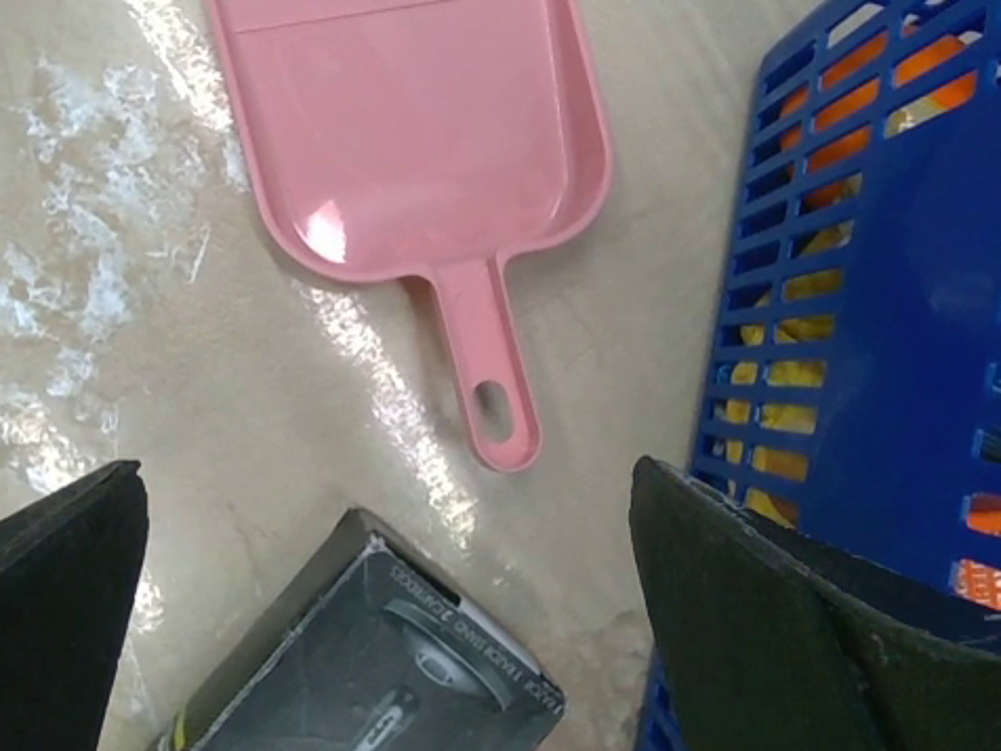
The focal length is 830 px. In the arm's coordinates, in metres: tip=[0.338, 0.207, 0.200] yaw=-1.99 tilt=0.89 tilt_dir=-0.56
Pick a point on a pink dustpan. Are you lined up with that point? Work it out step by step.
Pink dustpan: pixel (423, 125)
Where the gripper would land if lowered straight down: (313, 425)
Error right in the picture: about 0.044 m
Error up in the picture: about 0.122 m
Picture right, in the arm's axes = (cos(yaw), sin(yaw)) = (cos(-1.99), sin(-1.99)) = (-0.407, -0.913)
Picture up, in the arm's axes = (-sin(yaw), cos(yaw)) = (0.913, -0.407)
Move = error right * picture right + error up * picture up = 0.044 * (-0.407, -0.913) + 0.122 * (0.913, -0.407) = (0.093, -0.090) m
Target = tip + move = (0.338, 0.207) + (0.093, -0.090) = (0.431, 0.117) m
Length of the move = sqrt(0.093^2 + (-0.090)^2) = 0.129 m
Lined up (within 0.02 m)? 0.129 >= 0.02, so no
